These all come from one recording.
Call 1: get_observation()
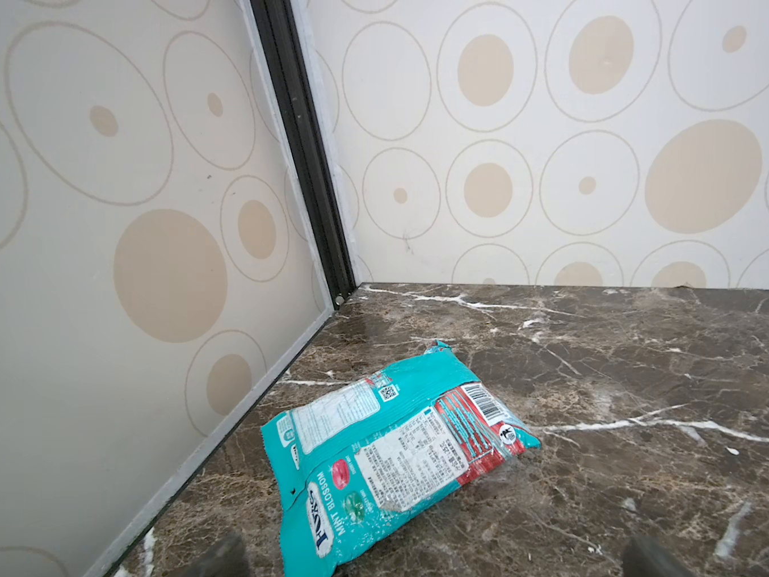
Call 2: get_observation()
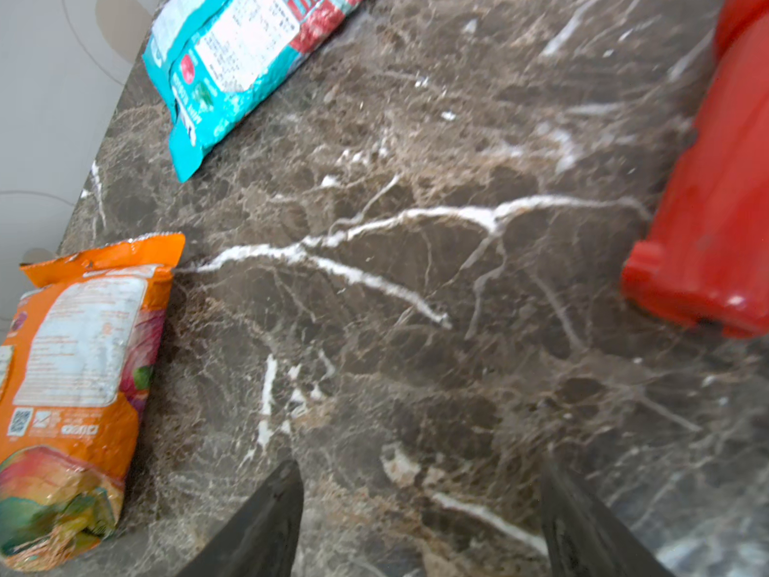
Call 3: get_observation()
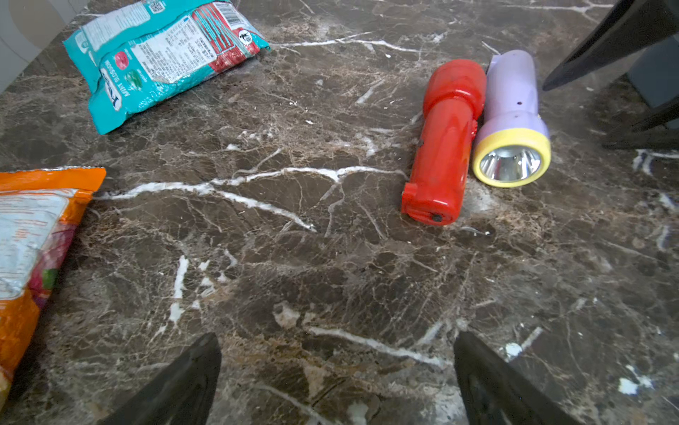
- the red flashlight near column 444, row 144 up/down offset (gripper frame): Up 5.3 cm
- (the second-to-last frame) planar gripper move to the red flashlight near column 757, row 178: Right 8.9 cm and up 7.4 cm
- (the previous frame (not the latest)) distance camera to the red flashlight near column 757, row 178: 8.6 cm
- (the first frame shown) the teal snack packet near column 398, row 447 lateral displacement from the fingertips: Left 2.4 cm
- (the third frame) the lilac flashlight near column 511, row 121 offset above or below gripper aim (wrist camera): Up 6.7 cm
